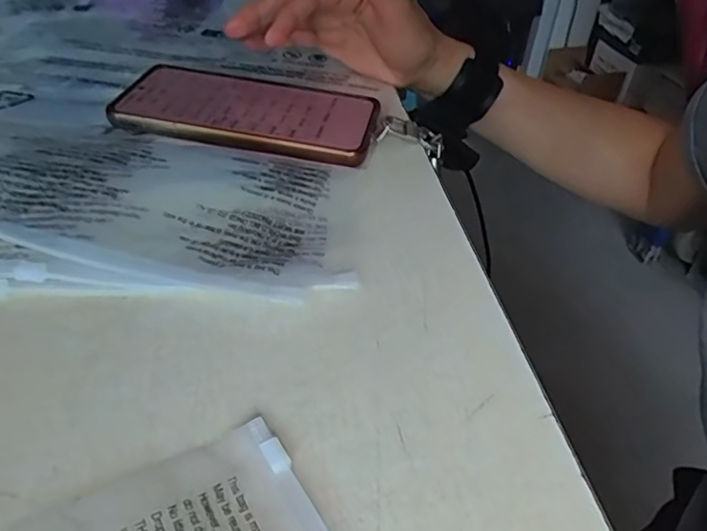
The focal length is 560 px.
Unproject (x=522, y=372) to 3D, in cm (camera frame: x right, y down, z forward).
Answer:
(6.9, 4.4, 22.9)

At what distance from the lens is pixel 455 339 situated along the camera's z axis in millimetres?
241

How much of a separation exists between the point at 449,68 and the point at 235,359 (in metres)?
0.28

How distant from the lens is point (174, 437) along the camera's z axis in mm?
200

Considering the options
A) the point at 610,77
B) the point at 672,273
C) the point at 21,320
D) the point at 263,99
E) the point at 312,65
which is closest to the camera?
the point at 21,320

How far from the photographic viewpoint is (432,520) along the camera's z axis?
0.18 meters

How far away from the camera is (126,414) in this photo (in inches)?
8.16

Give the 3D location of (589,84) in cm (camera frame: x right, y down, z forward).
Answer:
(76.8, -59.1, 182.7)

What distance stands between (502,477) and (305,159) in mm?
199

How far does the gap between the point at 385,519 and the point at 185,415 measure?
0.267 ft

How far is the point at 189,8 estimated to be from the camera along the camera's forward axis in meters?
0.54

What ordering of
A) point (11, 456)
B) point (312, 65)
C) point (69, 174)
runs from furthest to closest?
point (312, 65), point (69, 174), point (11, 456)

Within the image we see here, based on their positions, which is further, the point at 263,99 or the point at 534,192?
the point at 534,192

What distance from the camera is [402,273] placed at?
10.58 inches

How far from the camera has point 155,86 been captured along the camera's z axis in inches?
14.41

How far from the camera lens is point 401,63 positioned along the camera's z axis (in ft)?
1.31

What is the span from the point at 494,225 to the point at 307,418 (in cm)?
32.3

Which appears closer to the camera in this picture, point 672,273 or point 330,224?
point 330,224

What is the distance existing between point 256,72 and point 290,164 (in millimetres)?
154

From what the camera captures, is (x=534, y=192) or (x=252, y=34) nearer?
(x=252, y=34)

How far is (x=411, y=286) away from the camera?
0.865 feet

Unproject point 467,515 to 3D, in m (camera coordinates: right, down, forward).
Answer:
(0.038, 0.082, 0.184)
